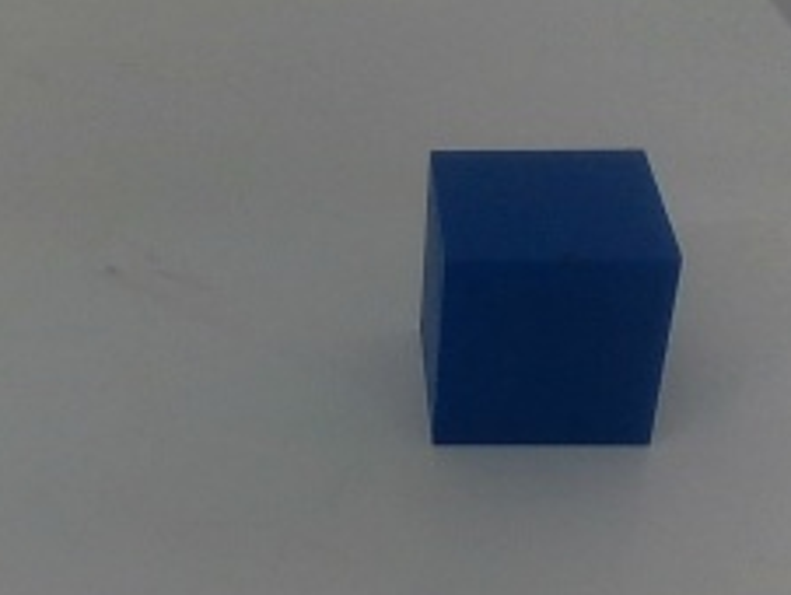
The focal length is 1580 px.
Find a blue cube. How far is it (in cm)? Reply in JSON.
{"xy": [554, 260], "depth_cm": 34.1}
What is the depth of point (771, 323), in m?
0.41
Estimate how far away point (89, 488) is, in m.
0.36
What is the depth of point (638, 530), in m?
0.35
